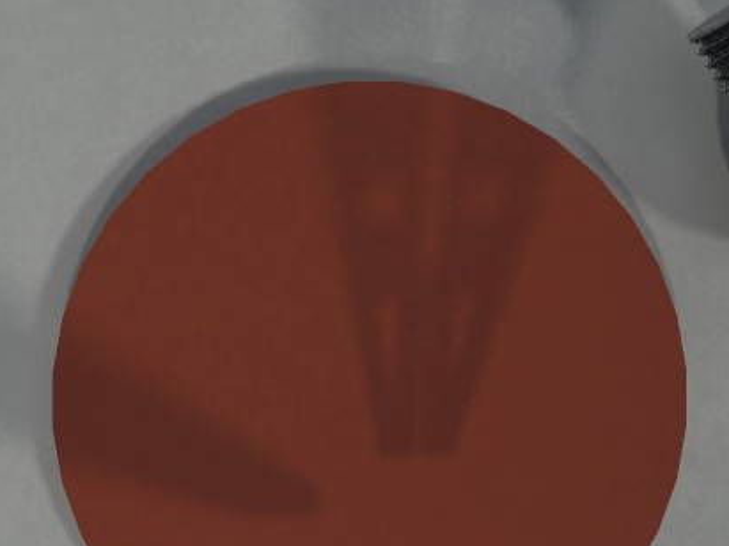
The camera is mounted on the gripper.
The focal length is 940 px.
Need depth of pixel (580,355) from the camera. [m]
approx. 0.156 m
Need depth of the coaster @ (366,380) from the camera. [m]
approx. 0.153 m
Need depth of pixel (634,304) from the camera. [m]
approx. 0.156 m
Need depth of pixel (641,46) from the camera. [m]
approx. 0.157 m
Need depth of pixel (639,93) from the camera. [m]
approx. 0.158 m
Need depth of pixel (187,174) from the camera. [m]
approx. 0.149 m
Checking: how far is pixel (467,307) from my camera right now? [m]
approx. 0.154 m
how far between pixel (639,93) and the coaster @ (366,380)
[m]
approx. 0.066 m
